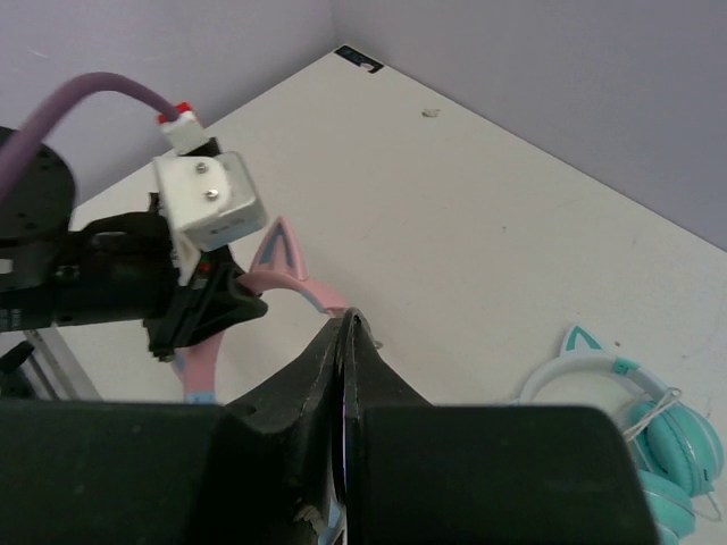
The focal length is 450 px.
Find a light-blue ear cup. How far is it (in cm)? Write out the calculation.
Location: (679, 449)
Edges: (666, 478), (701, 417)
Apparent size = sqrt((701 - 666)^2 + (478 - 417)^2) = 70 px
True size: about 6.6 cm
Depth = focal length * true size / apparent size = 450 * 6.6 / 70 = 42.4 cm
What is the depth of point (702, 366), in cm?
50.8
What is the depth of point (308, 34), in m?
0.848
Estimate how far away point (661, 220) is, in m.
0.618
